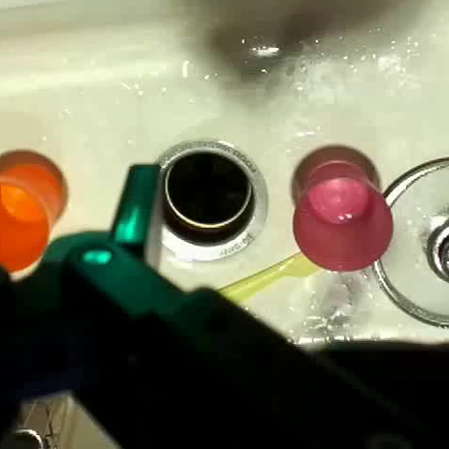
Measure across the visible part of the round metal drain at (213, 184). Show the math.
Real size ≈ 10.8 cm
Opposite edges: (211, 141), (217, 259)
Size in pixels = √((217 - 211)² + (259 - 141)²) = 118 px
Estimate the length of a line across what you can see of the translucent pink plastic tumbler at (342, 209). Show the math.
Real size ≈ 9.4 cm
Opposite edges: (342, 158), (342, 270)
Size in pixels = 270 - 158 = 112 px
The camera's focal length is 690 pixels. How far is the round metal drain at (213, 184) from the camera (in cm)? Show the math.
Distance = focal length × real size / size in pixels = 690 × 10.8 / 118 = 63.2 cm
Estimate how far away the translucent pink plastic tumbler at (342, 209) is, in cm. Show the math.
Distance = focal length × real size / size in pixels = 690 × 9.4 / 112 = 57.9 cm
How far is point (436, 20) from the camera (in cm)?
56.2
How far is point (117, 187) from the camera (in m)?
0.621
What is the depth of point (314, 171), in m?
0.597
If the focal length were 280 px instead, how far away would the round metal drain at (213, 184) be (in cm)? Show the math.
Distance = focal length × real size / size in pixels = 280 × 10.8 / 118 = 25.6 cm
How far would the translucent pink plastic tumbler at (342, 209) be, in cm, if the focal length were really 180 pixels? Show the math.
Distance = focal length × real size / size in pixels = 180 × 9.4 / 112 = 15.1 cm
